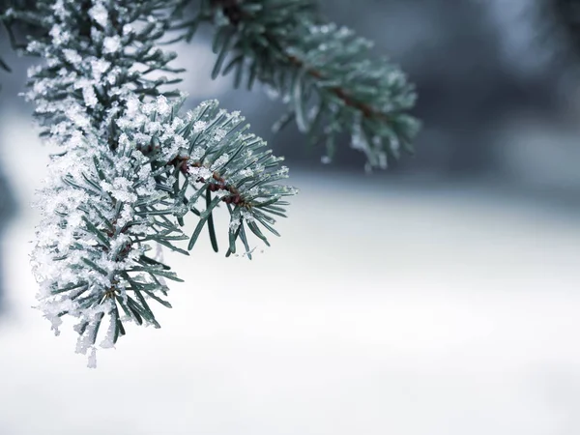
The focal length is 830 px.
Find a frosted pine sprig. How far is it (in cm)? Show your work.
Position in the image: (101, 239)
Endpoints: (94, 345), (105, 144)
Size in the image = √((105 - 94)² + (345 - 144)²) = 201 px
True size ≈ 8.5 cm
Depth = focal length · true size / size in the image = 830 · 8.5 / 201 = 35.1 cm
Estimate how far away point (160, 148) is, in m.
0.370
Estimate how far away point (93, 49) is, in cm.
40.2
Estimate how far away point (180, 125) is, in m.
0.370
